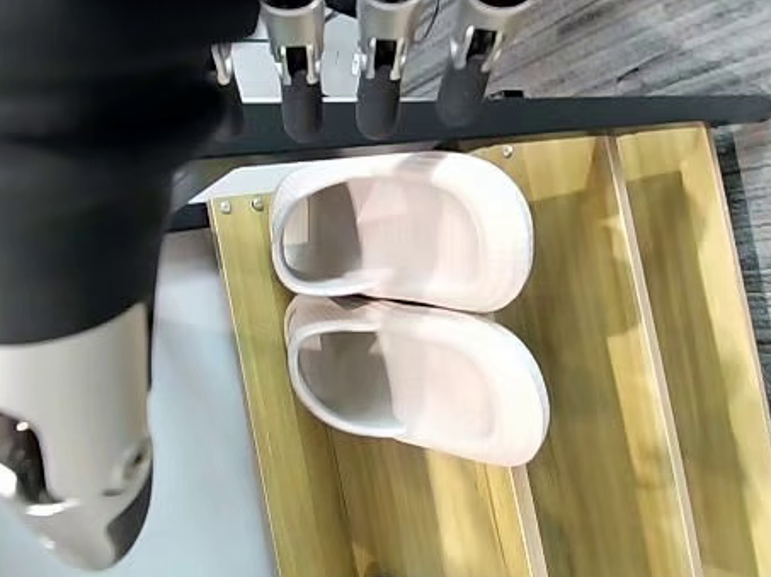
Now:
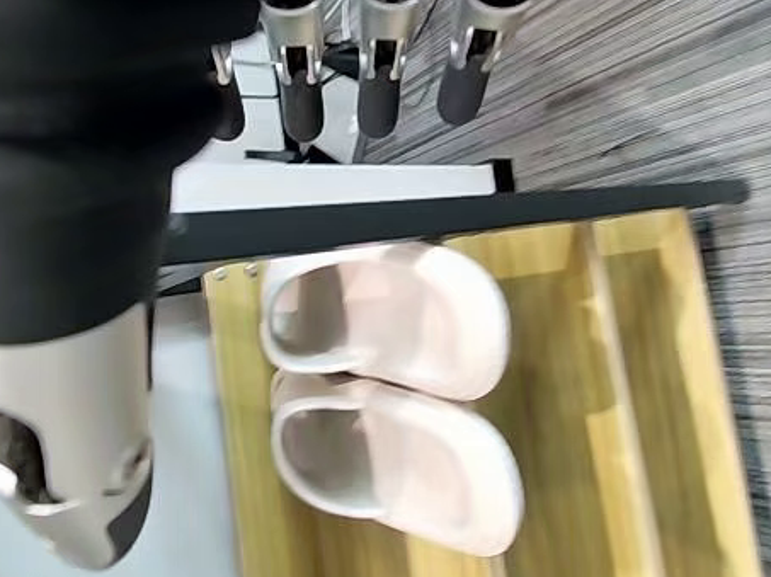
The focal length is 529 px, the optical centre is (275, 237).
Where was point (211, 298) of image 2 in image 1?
[219, 233]
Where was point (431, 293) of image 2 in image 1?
[449, 203]
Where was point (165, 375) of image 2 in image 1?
[176, 312]
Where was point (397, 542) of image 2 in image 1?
[418, 458]
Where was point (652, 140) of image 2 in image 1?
[672, 60]
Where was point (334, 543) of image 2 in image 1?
[354, 465]
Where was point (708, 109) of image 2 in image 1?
[731, 23]
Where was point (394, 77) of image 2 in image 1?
on the gripper
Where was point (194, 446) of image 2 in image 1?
[209, 384]
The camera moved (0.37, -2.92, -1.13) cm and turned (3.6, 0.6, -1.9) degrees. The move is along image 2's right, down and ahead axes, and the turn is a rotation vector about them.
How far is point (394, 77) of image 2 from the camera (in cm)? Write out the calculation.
Match in image 1: it moves with the camera, so can't triangulate
Estimated depth ≈ 16.5 cm
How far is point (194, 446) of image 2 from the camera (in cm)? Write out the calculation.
Match in image 1: (209, 384)
Lens distortion: small
With the camera's turn undone = (209, 384) rotated by (-3.6, -0.6, 1.9) degrees = (197, 418)
Shift in y = 418 − 446 = -28 px
Pixels from centre = 418 − 237 = 181 px
Depth = (focal length × move down − pixels from centre × move ahead) ÷ shift = (529 × (-2.92) − 181 × (-1.13)) ÷ (-28) = (-1544.68 − (-204.53)) ÷ (-28) = -1340.15 ÷ (-28) = 47.9 cm
